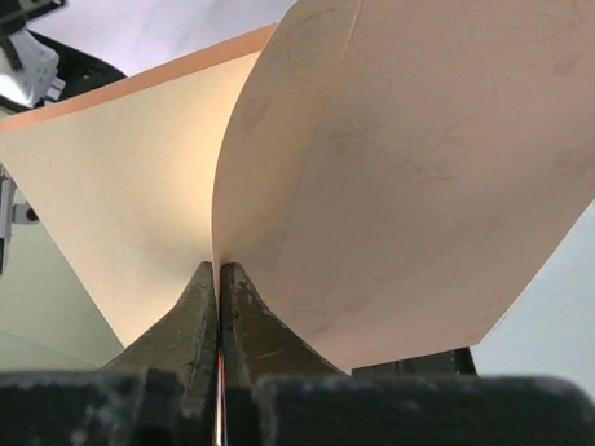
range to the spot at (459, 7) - 12 cm
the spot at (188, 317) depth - 10 cm
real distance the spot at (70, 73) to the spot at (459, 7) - 53 cm
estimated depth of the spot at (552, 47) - 14 cm
